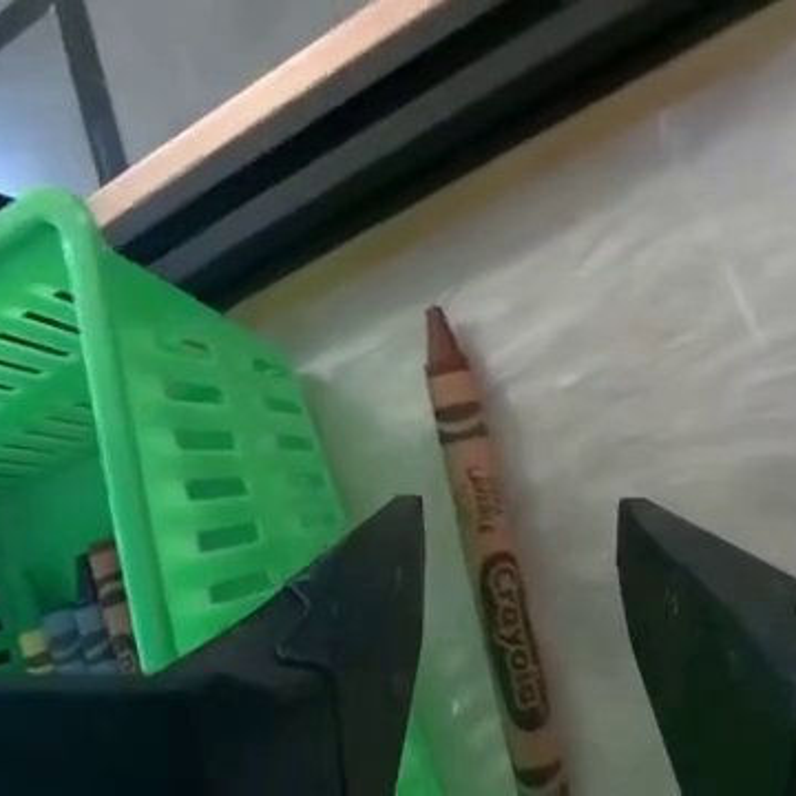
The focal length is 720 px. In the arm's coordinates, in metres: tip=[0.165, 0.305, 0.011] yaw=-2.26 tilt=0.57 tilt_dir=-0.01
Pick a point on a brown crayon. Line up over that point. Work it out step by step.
Brown crayon: pixel (463, 432)
Spot straight below the gripper: (553, 521)
Error right in the picture ≈ -0.014 m
Error up in the picture ≈ 0.016 m
Picture right, in the arm's axes = (cos(yaw), sin(yaw)) = (cos(-2.26), sin(-2.26)) = (-0.636, -0.772)
Picture up, in the arm's axes = (-sin(yaw), cos(yaw)) = (0.772, -0.636)
Move = error right × picture right + error up × picture up = -0.014 × (-0.636, -0.772) + 0.016 × (0.772, -0.636) = (0.021, 0.001) m
Target = tip + move = (0.165, 0.305) + (0.021, 0.001) = (0.186, 0.306) m
Distance to move = √(0.021² + 0.001²) = 0.021 m
Already lined up (within 0.02 m)? 0.021 ≥ 0.02, so no
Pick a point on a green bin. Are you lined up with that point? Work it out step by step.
Green bin: pixel (40, 410)
Spot straight below the gripper: (553, 521)
Error right in the picture ≈ -0.099 m
Error up in the picture ≈ 0.022 m
Picture right, in the arm's axes = (cos(yaw), sin(yaw)) = (cos(-2.26), sin(-2.26)) = (-0.636, -0.772)
Picture up, in the arm's axes = (-sin(yaw), cos(yaw)) = (0.772, -0.636)
Move = error right × picture right + error up × picture up = -0.099 × (-0.636, -0.772) + 0.022 × (0.772, -0.636) = (0.080, 0.062) m
Target = tip + move = (0.165, 0.305) + (0.080, 0.062) = (0.245, 0.367) m
Distance to move = √(0.080² + 0.062²) = 0.101 m
Lined up (within 0.02 m)? 0.101 ≥ 0.02, so no
